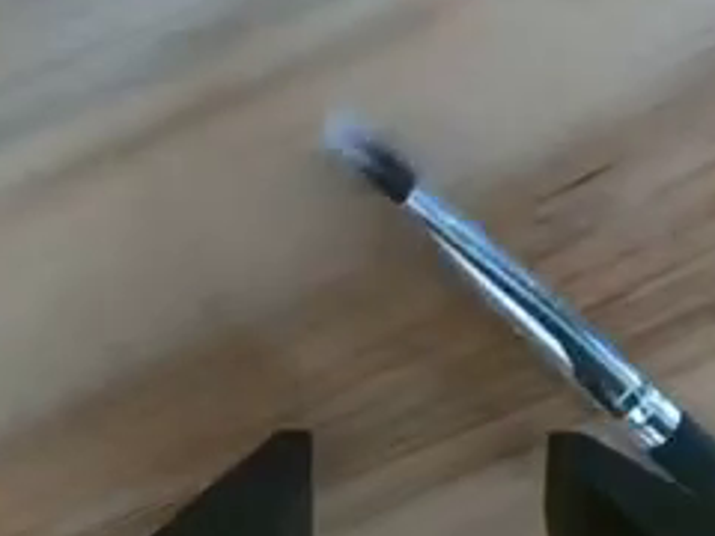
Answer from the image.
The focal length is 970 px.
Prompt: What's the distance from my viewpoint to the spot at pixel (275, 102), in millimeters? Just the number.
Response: 109

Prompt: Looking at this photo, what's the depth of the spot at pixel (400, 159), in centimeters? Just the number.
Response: 11.1

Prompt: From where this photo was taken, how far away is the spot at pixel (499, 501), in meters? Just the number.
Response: 0.119

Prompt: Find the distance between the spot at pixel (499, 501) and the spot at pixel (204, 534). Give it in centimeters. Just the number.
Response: 5.1

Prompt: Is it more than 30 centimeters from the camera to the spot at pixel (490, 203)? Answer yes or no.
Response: No

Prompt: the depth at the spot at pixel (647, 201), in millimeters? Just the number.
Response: 115

